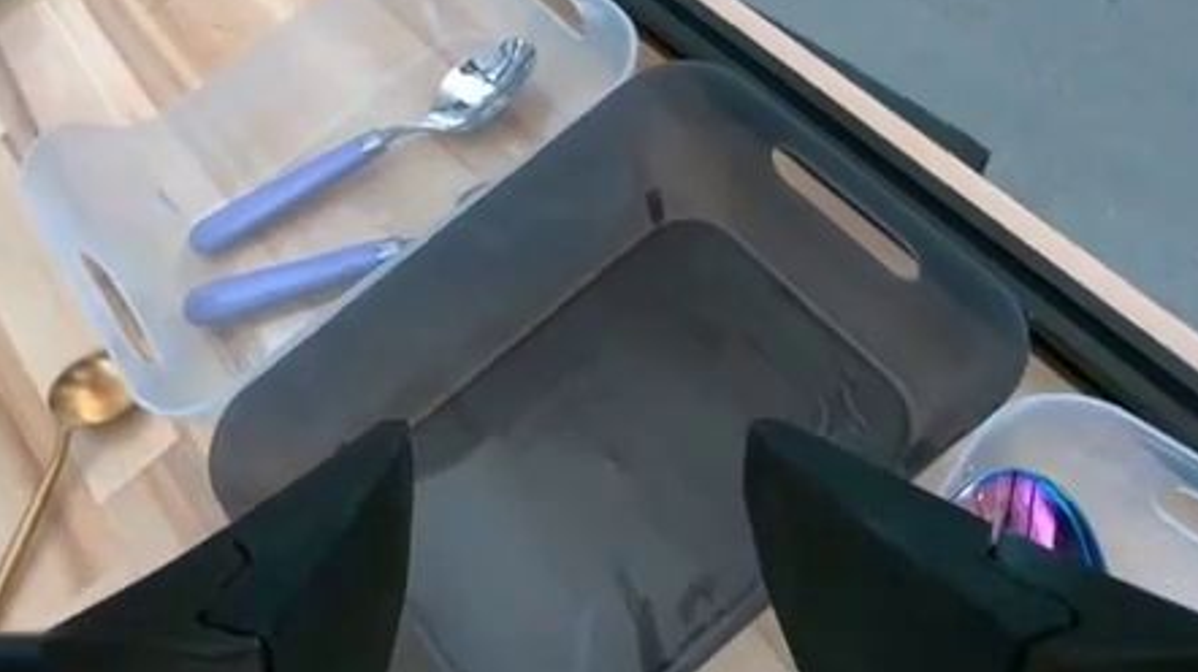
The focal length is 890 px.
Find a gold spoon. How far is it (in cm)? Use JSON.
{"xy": [90, 402], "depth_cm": 36.0}
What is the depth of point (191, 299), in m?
0.363
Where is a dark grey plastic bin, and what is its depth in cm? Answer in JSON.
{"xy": [687, 285], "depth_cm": 32.6}
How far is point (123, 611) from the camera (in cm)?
6.0
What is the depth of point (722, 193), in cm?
31.3
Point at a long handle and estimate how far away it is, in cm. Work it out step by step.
Location: (239, 215)
Opposite edges: (191, 245), (388, 138)
Apparent size = √((388 - 191)² + (245 - 138)²) = 224 px
Actual size ≈ 9.7 cm
Distance from the camera = focal length × actual size / apparent size = 890 × 9.7 / 224 = 38.5 cm
